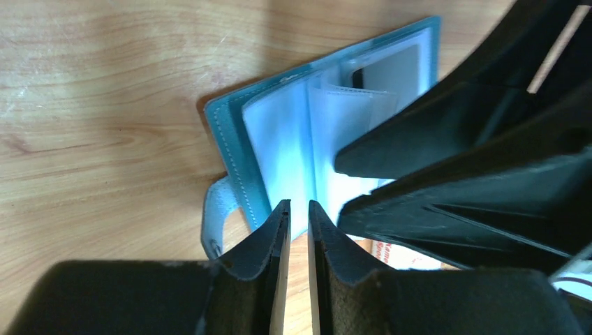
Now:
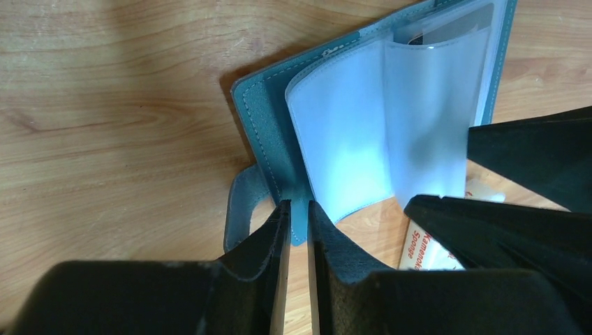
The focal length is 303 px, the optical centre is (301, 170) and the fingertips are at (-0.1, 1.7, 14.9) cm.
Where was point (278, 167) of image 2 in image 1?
[246, 179]
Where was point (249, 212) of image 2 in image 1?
[222, 223]
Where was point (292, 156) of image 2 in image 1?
[254, 171]
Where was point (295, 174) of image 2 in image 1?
[258, 187]
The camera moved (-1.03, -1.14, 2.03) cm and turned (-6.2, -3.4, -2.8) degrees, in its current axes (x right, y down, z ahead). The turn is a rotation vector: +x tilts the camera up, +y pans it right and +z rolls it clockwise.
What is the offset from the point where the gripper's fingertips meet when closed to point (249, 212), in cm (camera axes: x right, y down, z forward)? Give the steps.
In image 1: (222, 223)
Lens distortion: small
With the camera's turn undone = (222, 223) rotated by (6.2, 3.4, 2.8) degrees = (240, 186)
Parallax in y = 186 - 212 = -26 px
Pixels from centre = 186 - 170 = 16 px
Depth = (focal length * move down - pixels from centre * move ahead) / parallax = (303 * (-1.14) - 16 * 2.03) / (-26) = (-345.42 - 32.48) / (-26) = -377.9 / (-26) = 14.5 cm
Right of the camera = (x - centre x) * depth / focal length = (249 - 301) * 14.5 / 303 = -2.5 cm
Down from the camera = (y - centre y) * depth / focal length = (212 - 170) * 14.5 / 303 = 2.0 cm
From the fingertips = (right, down, depth) - fingertips = (-2.5, 2.0, 14.5) - (-0.1, 1.7, 14.9) = (-2.4, 0.3, -0.4) cm
Between the fingers? maybe
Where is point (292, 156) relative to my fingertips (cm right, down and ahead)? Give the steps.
In image 1: (254, 171)
Lens distortion: small
With the camera's turn undone = (254, 171) rotated by (6.2, 3.4, 2.8) degrees = (273, 136)
Parallax in y = 136 - 156 = -20 px
Pixels from centre = 136 - 170 = -34 px
Depth = (focal length * move down - pixels from centre * move ahead) / parallax = (303 * (-1.14) - (-34) * 2.03) / (-20) = (-345.42 - (-69.02)) / (-20) = -276.4 / (-20) = 13.8 cm
Right of the camera = (x - centre x) * depth / focal length = (292 - 301) * 13.8 / 303 = -0.4 cm
Down from the camera = (y - centre y) * depth / focal length = (156 - 170) * 13.8 / 303 = -0.6 cm
From the fingertips = (right, down, depth) - fingertips = (-0.4, -0.6, 13.8) - (-0.1, 1.7, 14.9) = (-0.3, -2.3, -1.1) cm
Between the fingers? no
